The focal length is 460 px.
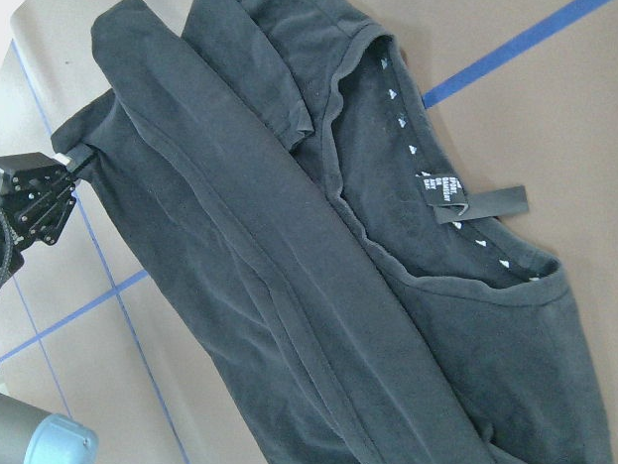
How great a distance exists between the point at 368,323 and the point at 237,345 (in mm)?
180

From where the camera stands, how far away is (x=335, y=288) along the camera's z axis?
13.19 inches

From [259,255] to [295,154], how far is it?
8.6 centimetres

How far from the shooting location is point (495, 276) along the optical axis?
0.957ft

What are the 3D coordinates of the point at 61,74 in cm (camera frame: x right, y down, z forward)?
(-32.3, -20.6, 59.7)

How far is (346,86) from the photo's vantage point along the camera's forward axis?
326 mm

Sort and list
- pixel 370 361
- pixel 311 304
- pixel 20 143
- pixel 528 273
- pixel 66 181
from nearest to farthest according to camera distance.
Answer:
pixel 528 273 → pixel 370 361 → pixel 311 304 → pixel 66 181 → pixel 20 143

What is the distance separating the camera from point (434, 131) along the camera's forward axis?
11.76 inches

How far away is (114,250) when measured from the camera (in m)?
0.624

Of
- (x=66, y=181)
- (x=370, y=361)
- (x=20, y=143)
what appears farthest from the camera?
(x=20, y=143)

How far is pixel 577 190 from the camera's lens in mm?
255

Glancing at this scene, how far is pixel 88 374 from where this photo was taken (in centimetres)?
79.9

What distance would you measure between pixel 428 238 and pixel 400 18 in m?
0.145

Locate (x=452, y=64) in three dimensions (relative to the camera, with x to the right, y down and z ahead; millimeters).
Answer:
(88, -103, 282)

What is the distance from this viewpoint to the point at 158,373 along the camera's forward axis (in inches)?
24.94

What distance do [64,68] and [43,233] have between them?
27.7cm

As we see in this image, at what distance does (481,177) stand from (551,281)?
7.3 centimetres

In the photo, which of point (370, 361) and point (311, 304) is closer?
point (370, 361)

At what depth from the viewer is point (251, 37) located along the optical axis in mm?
358

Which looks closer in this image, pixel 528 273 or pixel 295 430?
pixel 528 273

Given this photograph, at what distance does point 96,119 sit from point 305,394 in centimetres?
35.2

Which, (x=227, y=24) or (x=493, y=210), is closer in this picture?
(x=493, y=210)

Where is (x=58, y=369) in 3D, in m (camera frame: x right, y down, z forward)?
(-0.492, 0.269, 0.895)
